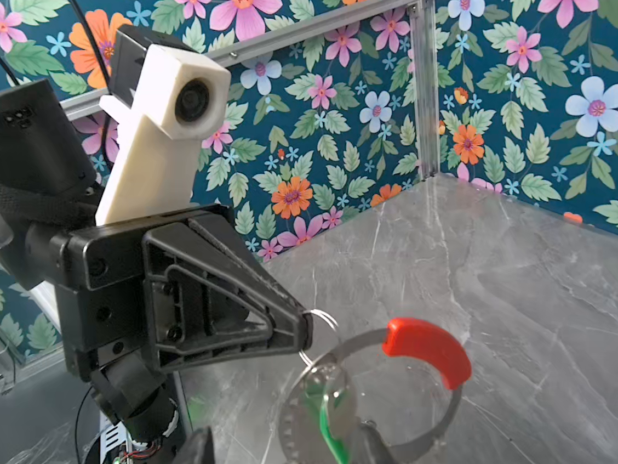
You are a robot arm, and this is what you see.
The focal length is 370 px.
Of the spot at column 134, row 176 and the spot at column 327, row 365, the spot at column 327, row 365 is lower.
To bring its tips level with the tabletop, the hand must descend 346 millimeters.
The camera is 435 millimeters above the tabletop.
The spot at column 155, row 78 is 422 millimeters above the tabletop.
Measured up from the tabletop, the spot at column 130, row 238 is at 368 millimeters.
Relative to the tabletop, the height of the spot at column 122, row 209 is 374 millimeters.
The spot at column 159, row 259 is 356 millimeters above the tabletop.
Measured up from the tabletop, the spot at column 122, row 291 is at 348 millimeters.
